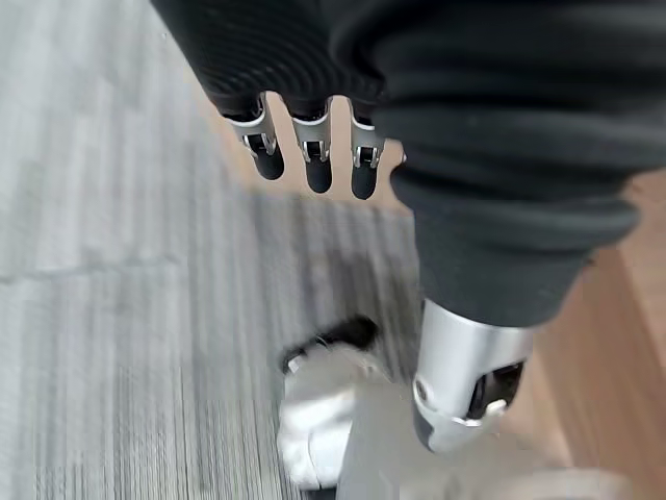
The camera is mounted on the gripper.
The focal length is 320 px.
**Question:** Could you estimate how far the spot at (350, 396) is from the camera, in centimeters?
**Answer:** 25.0

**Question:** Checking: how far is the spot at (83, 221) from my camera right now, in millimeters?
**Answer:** 651

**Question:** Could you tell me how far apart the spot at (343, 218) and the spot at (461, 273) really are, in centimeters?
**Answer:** 65.1

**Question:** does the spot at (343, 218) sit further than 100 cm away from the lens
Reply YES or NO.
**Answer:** NO

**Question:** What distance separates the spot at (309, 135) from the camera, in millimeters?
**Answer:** 152

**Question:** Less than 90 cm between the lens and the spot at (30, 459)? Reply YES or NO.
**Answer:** YES

